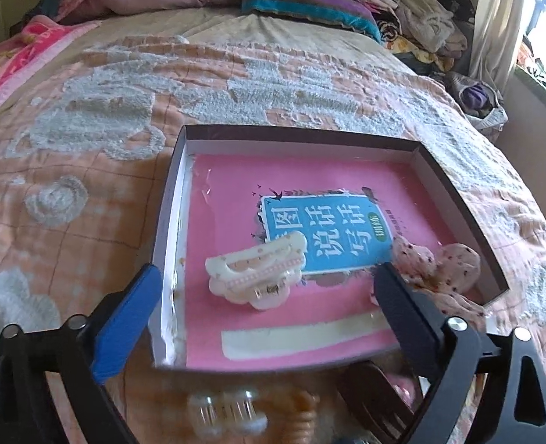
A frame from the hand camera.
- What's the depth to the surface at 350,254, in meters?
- approximately 0.229 m
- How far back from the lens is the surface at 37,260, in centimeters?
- approximately 16.8 cm
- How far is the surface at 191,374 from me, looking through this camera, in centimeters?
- approximately 12.5 cm
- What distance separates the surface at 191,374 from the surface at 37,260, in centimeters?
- approximately 17.2 cm
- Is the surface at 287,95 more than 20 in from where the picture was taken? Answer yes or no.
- no
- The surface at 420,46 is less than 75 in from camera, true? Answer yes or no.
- yes
